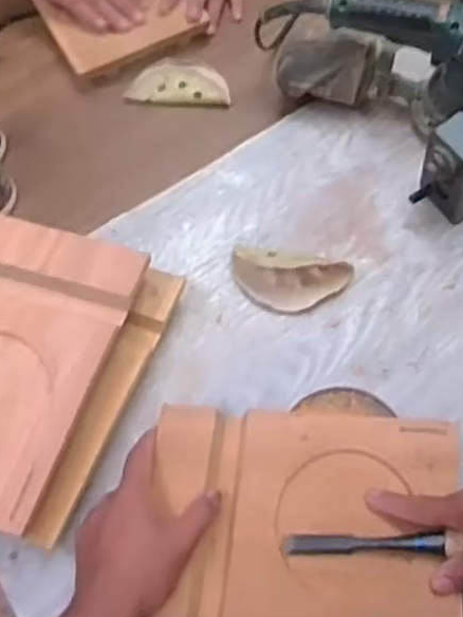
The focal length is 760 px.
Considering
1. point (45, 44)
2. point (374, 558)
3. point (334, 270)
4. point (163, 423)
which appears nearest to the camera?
point (374, 558)

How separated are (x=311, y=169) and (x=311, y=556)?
0.396 m

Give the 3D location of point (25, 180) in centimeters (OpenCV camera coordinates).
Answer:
(-22.7, -14.5, 85.6)

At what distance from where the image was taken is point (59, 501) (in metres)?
0.649

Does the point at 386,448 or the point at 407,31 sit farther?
the point at 407,31

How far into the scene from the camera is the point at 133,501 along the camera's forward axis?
0.613 meters

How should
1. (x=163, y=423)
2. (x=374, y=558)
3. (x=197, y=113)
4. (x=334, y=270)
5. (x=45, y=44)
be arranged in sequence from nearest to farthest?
(x=374, y=558), (x=163, y=423), (x=334, y=270), (x=197, y=113), (x=45, y=44)

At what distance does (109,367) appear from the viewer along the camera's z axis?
691 millimetres

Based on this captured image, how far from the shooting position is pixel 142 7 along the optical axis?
2.938 feet

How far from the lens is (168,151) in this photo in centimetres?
86.8

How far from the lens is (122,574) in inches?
22.77

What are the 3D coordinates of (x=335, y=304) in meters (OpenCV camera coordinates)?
(0.102, -0.004, 0.731)

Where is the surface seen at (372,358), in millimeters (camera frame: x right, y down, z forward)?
(133, 46, 706)

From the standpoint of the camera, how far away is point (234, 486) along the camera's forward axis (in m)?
0.647

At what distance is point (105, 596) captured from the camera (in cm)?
56.8

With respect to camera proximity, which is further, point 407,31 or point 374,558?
point 407,31

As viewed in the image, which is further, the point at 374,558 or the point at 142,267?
the point at 142,267

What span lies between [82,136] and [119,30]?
137 millimetres

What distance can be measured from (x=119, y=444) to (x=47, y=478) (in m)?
0.077

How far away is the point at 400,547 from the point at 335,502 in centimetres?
6.0

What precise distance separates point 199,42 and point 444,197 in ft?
1.217

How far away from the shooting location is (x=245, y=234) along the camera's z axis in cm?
78.2

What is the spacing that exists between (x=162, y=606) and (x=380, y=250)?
0.376 meters
